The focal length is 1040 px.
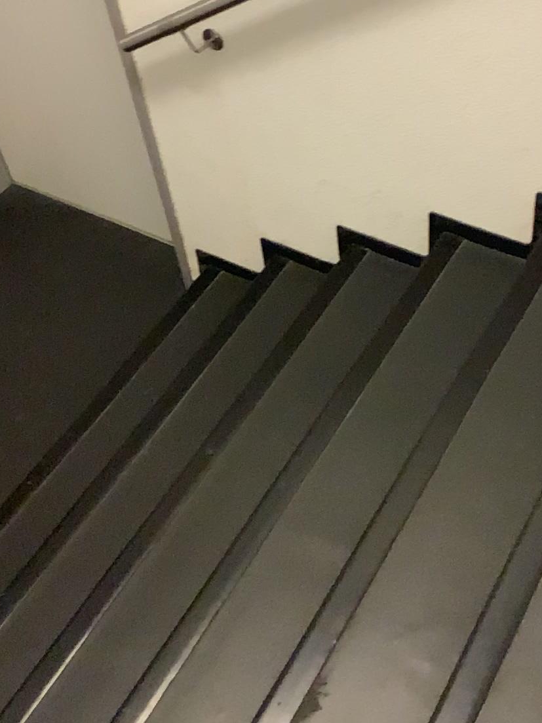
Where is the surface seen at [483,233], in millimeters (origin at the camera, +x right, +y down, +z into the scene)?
(502, -302, 2431)

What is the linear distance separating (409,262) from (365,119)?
1.36 ft

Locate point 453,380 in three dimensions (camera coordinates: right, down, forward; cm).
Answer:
(37, 4, 212)

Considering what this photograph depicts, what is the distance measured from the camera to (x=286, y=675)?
5.60 feet

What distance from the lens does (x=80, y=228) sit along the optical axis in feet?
12.0

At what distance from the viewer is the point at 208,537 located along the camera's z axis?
2257mm

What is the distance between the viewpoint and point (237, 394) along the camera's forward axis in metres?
2.61

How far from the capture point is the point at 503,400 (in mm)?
1969

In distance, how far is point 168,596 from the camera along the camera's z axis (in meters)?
2.17

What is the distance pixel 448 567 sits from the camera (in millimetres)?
1774

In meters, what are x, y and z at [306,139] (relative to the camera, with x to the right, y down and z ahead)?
(0.09, -0.55, 2.53)

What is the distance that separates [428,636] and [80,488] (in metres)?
1.25

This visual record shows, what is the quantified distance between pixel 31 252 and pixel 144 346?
0.71m

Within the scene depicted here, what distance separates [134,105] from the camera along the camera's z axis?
2813 millimetres

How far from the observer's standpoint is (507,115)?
2.11 m
